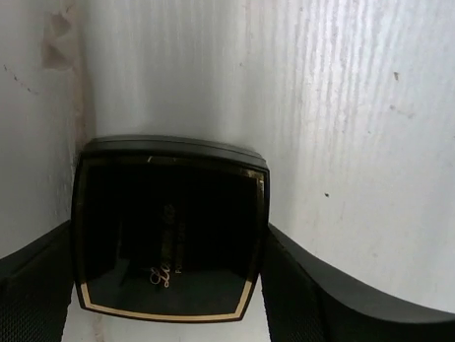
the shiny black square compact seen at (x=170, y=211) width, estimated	2.6 inches
